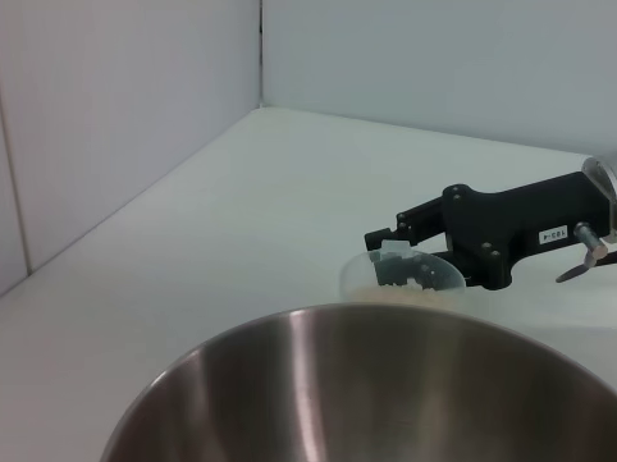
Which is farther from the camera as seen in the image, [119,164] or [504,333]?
[119,164]

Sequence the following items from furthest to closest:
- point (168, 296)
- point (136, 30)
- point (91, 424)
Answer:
point (136, 30)
point (168, 296)
point (91, 424)

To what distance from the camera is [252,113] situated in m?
0.869

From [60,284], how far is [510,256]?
0.312 metres

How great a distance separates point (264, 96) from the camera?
0.889 metres

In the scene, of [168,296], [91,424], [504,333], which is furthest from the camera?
[168,296]

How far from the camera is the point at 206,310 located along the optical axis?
21.15 inches

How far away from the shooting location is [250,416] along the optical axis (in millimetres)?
385

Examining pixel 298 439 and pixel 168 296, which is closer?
pixel 298 439

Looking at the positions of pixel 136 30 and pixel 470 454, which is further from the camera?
pixel 136 30

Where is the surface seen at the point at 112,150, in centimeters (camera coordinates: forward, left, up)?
(63.3, 15.8, 6.5)

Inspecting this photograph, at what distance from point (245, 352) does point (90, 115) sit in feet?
0.963

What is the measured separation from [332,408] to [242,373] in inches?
2.15

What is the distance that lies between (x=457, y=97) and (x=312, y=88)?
16.0cm

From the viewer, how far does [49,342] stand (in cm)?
50.4

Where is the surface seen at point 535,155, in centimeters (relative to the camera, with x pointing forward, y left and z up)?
(78.0, -22.7, 7.6)

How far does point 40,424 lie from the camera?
440 millimetres

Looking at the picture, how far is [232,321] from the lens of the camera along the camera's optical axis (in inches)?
20.70

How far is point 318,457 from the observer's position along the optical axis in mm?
402

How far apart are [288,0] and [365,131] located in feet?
0.523

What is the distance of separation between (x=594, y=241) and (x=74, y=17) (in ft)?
1.249

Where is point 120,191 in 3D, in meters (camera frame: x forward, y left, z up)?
(0.658, 0.157, 0.033)

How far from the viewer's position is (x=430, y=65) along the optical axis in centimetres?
80.9
